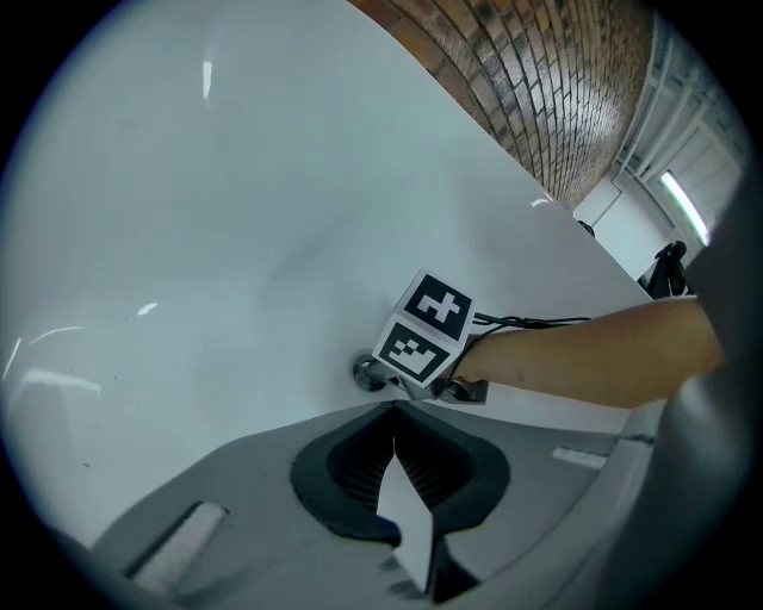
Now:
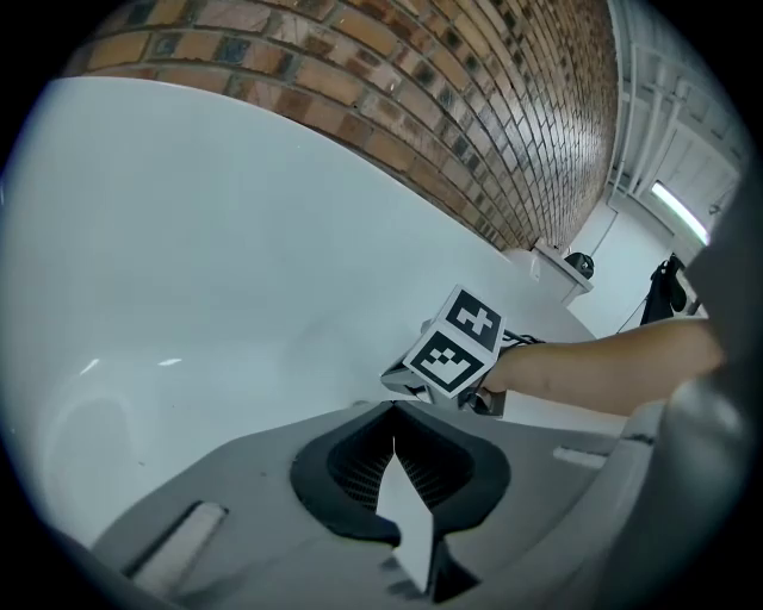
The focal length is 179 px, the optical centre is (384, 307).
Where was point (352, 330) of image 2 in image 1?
[353, 257]
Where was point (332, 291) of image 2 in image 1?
[329, 199]
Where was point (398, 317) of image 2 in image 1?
[412, 245]
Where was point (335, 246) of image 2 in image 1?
[338, 135]
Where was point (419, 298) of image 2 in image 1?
[436, 225]
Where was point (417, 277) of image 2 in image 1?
[436, 198]
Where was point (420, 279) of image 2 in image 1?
[439, 201]
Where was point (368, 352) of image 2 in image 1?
[375, 286]
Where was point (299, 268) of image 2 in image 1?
[286, 161]
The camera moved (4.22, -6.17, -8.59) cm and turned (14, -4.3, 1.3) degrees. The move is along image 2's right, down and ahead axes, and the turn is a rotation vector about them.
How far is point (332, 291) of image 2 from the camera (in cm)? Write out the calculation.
Same point in image 1: (329, 199)
Lens distortion: too large to triangulate
Depth by eye ≈ 35.8 cm
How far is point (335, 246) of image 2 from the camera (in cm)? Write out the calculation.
Same point in image 1: (338, 135)
Lens distortion: too large to triangulate
Depth by eye ≈ 32.1 cm
